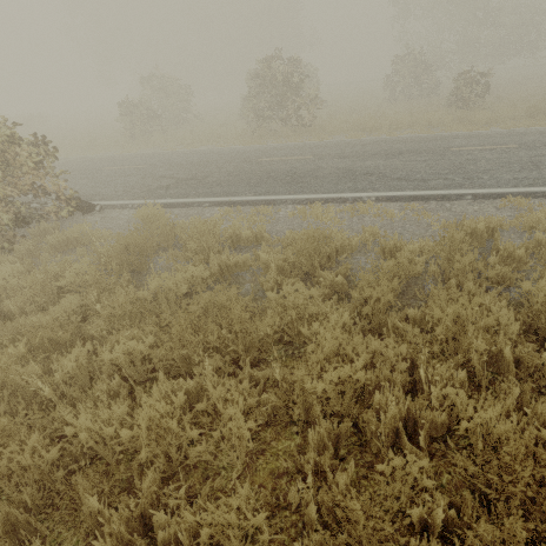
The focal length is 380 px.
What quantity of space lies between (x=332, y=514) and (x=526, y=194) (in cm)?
713

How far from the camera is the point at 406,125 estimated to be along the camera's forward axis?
1579 cm

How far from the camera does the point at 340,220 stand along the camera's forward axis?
289 inches

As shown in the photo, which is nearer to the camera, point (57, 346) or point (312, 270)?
point (57, 346)

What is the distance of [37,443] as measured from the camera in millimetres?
3133

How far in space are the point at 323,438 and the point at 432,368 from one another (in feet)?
3.84

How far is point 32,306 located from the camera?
5653 mm

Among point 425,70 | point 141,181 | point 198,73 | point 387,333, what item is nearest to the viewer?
point 387,333

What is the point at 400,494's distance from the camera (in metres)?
2.78

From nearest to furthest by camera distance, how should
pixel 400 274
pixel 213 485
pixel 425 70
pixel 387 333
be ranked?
1. pixel 213 485
2. pixel 387 333
3. pixel 400 274
4. pixel 425 70

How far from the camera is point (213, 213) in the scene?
28.4 ft

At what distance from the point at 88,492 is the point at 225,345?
187cm

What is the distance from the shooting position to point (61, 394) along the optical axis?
4.27 m

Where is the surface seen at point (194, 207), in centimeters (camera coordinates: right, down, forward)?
(-182, -157, 913)

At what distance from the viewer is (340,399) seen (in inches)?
131

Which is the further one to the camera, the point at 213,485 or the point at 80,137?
the point at 80,137

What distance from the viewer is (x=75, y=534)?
2.99 metres

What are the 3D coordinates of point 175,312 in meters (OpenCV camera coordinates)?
(-1.31, 0.53, 5.32)

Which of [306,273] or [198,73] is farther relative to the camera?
[198,73]
